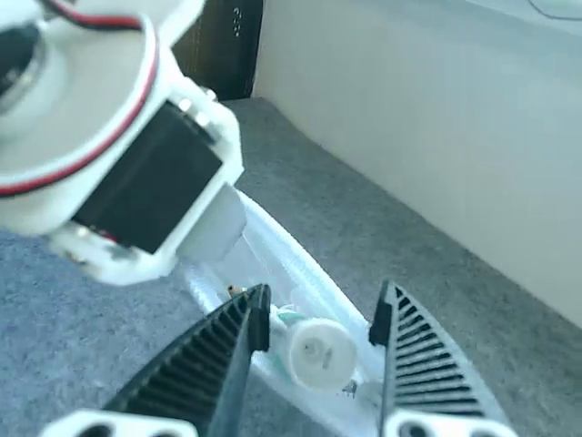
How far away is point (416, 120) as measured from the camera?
1.823 feet

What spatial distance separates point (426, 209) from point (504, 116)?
159 millimetres

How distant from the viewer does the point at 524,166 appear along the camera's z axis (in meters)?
0.47

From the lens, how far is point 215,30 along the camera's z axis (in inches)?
27.26

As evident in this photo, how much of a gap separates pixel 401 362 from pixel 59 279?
1.192ft

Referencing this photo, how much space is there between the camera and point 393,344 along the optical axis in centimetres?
9.6

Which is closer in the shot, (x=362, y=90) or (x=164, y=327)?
(x=164, y=327)

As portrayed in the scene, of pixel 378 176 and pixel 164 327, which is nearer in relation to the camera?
pixel 164 327

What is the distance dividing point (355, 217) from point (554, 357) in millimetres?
264

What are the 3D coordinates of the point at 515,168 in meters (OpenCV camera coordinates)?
(0.248, -0.059, 0.479)

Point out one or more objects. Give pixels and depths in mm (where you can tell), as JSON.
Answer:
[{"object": "pale wall", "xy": [436, 128], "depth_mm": 537}, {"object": "pouch", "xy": [289, 259]}]

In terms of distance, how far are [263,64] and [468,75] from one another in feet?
1.34

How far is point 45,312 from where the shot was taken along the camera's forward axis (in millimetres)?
337

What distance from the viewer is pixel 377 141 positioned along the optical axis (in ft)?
2.01

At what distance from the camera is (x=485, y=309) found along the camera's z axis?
0.45 meters

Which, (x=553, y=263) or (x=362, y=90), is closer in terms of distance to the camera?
(x=553, y=263)

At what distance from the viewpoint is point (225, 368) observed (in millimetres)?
91

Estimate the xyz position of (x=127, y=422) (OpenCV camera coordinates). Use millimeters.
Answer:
(-30, 35, 70)
